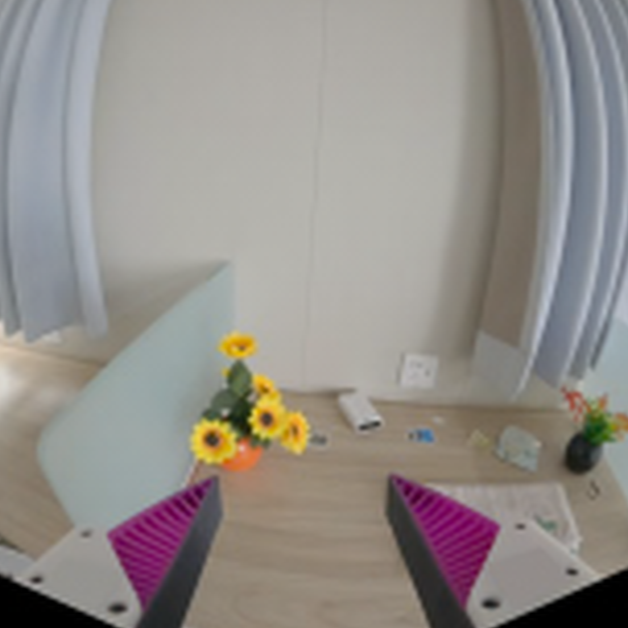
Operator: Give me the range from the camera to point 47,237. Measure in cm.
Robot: I'd say 67.8 cm.
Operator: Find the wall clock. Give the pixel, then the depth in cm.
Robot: I don't see the wall clock anywhere in the frame.
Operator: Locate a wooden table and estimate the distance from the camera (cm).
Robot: 307,568, 44.9 cm
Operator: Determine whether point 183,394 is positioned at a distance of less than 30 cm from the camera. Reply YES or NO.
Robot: NO
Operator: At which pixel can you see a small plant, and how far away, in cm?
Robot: 592,427, 60.8 cm
